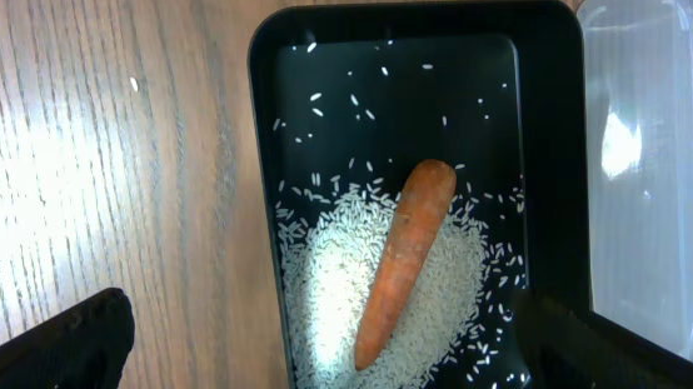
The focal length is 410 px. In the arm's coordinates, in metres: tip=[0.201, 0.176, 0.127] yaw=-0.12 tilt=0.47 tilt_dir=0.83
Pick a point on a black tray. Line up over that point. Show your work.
Black tray: pixel (500, 46)
Going straight down, the gripper lands at: (247, 204)
Gap right in the image: about 0.158 m
Gap up in the image: about 0.096 m
Image right, in the arm's axes = (cos(yaw), sin(yaw)) = (cos(-0.12), sin(-0.12)) = (0.993, -0.120)
Image up, in the arm's axes = (-sin(yaw), cos(yaw)) = (0.120, 0.993)
Move = gap right * image right + gap up * image up = 0.158 * (0.993, -0.120) + 0.096 * (0.120, 0.993) = (0.168, 0.076) m
Target = tip + move = (0.201, 0.176) + (0.168, 0.076) = (0.369, 0.252) m
Length of the move = sqrt(0.168^2 + 0.076^2) = 0.184 m
Already lined up (within 0.02 m)? 0.184 >= 0.02, so no
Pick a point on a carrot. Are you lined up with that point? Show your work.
Carrot: pixel (429, 189)
Going straight down, the gripper lands at: (247, 204)
Gap right in the image: about 0.094 m
Gap up in the image: about 0.010 m
Image right, in the arm's axes = (cos(yaw), sin(yaw)) = (cos(-0.12), sin(-0.12)) = (0.993, -0.120)
Image up, in the arm's axes = (-sin(yaw), cos(yaw)) = (0.120, 0.993)
Move = gap right * image right + gap up * image up = 0.094 * (0.993, -0.120) + 0.010 * (0.120, 0.993) = (0.095, -0.001) m
Target = tip + move = (0.201, 0.176) + (0.095, -0.001) = (0.296, 0.175) m
Length of the move = sqrt(0.095^2 + (-0.001)^2) = 0.095 m
Lined up (within 0.02 m)? 0.095 >= 0.02, so no
